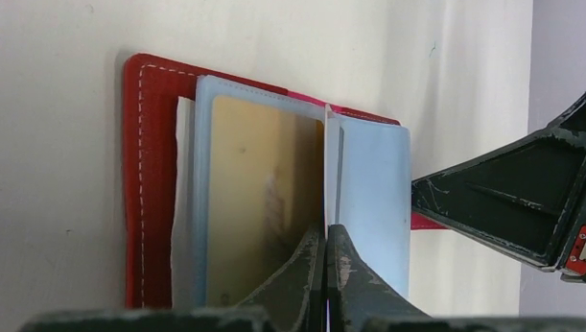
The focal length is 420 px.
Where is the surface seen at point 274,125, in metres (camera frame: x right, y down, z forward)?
(-0.006, -0.014, 0.144)

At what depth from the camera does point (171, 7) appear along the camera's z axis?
0.124 meters

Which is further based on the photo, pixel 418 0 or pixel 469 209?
pixel 418 0

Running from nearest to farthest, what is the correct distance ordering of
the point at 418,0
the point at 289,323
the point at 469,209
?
the point at 289,323 → the point at 469,209 → the point at 418,0

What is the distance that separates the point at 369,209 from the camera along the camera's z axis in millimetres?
186

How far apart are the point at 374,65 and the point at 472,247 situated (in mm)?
215

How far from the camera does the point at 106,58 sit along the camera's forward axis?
109 mm

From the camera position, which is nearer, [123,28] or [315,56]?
[123,28]

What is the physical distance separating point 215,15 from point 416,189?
0.135 meters

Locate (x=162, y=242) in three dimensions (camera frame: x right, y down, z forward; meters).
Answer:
(-0.035, 0.021, 0.114)

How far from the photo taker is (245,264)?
13.1cm

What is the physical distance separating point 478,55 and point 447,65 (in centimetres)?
8.9

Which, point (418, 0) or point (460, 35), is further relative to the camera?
point (460, 35)

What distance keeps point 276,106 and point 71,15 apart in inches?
2.54

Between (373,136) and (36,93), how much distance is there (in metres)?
0.134

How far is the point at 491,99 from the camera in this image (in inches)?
15.96

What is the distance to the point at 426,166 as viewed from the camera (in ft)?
0.878

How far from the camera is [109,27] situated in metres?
0.110

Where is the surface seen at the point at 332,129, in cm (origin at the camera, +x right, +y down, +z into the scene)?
(1.6, -1.5, 16.9)

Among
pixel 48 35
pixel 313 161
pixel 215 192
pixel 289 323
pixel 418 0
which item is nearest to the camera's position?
pixel 289 323

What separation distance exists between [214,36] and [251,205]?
0.180 feet

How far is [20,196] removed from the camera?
9.4 cm

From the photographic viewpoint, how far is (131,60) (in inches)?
4.42
